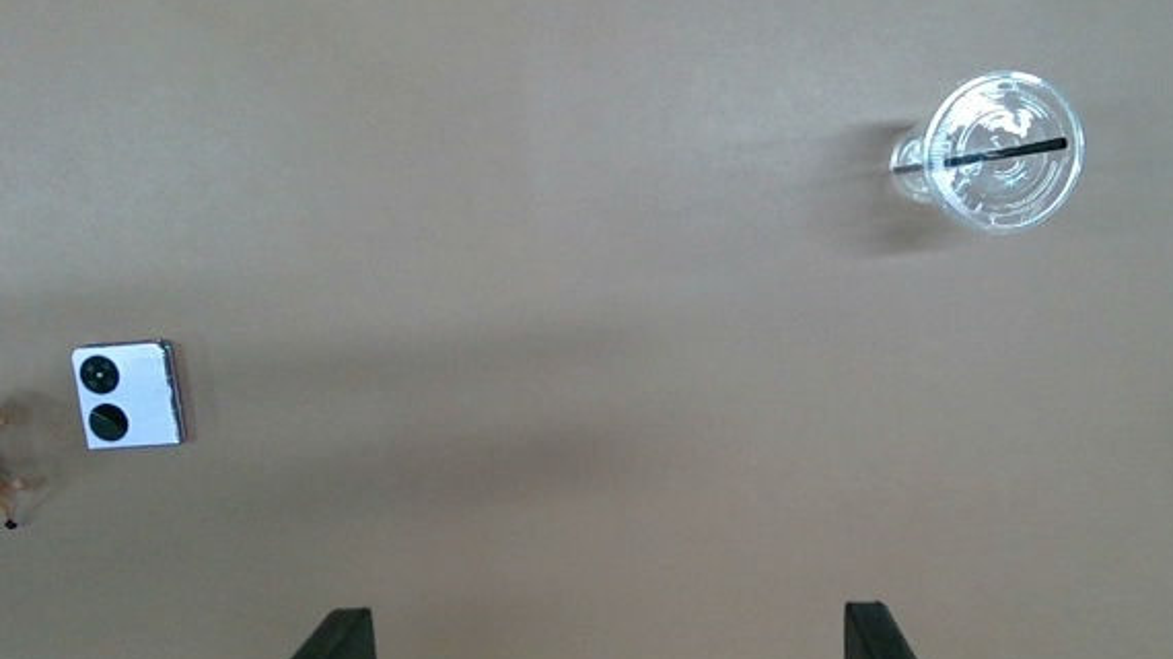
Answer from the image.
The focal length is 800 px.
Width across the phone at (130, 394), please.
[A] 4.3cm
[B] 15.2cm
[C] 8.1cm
[C] 8.1cm
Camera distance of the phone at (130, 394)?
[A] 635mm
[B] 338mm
[A] 635mm
